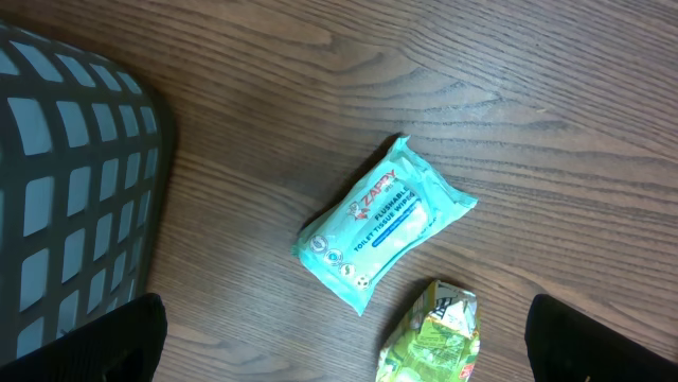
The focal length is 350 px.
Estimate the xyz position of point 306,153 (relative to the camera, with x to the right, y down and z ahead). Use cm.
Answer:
(-2.7, -3.1, 27.2)

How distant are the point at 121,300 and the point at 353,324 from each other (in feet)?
0.604

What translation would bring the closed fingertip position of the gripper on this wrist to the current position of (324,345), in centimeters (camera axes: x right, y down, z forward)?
(-1.3, 10.7, 22.0)

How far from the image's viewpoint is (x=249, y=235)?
0.961 ft

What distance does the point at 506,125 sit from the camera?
0.257m

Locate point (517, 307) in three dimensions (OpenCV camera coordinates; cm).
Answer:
(15.2, 9.8, 29.3)

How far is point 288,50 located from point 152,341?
8.61 inches

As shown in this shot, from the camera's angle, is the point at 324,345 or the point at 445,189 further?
the point at 324,345

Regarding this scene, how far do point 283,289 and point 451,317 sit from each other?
14.2 cm

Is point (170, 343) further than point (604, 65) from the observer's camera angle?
Yes

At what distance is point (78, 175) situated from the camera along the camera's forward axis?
0.158 m

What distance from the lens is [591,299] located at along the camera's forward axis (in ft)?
0.944

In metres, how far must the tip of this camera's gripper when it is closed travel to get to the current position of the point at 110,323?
0.054

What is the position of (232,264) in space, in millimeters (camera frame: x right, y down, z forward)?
(-94, 63, 301)

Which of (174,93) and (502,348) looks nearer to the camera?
(174,93)

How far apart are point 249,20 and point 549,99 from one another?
22.7 cm

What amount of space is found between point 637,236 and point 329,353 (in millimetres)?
276

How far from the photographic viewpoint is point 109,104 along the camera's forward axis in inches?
7.17

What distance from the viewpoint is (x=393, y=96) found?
0.844 feet

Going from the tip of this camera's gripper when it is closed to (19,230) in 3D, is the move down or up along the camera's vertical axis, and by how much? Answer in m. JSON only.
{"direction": "up", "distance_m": 0.019}

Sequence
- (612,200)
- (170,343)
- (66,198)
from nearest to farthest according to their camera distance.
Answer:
(66,198)
(612,200)
(170,343)

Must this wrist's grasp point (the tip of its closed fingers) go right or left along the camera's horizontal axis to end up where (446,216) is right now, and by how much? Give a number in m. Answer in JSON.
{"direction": "right", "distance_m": 0.078}

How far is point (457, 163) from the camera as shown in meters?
0.267

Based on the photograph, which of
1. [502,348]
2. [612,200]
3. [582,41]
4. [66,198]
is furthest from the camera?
[502,348]

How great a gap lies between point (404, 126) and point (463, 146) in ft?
0.158

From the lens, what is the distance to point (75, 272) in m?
0.175

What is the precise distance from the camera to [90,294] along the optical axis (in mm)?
194
